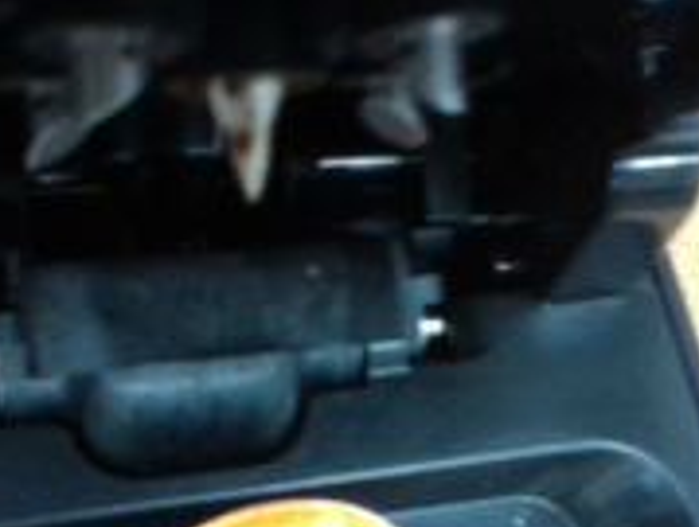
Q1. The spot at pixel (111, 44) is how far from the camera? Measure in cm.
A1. 6.5 centimetres

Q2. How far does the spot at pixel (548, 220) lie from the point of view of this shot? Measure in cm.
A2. 13.3 centimetres

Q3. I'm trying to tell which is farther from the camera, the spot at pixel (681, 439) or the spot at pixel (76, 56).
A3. the spot at pixel (681, 439)

